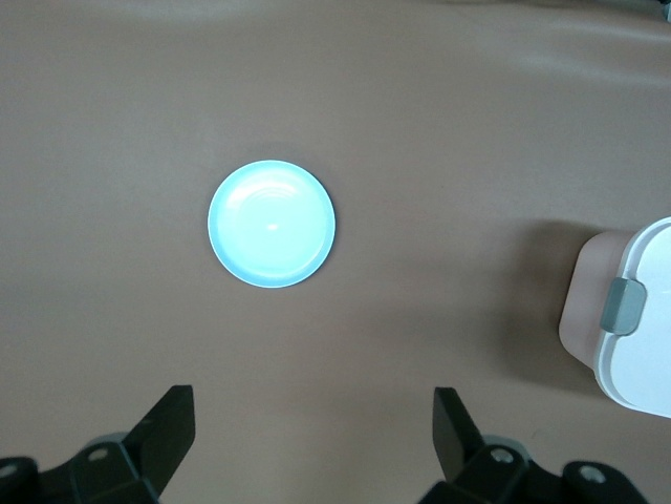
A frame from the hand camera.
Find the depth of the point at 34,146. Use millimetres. 597
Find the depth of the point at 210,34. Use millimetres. 583
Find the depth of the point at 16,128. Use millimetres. 595
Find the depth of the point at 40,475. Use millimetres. 104
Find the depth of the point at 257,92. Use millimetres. 592
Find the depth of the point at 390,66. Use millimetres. 589
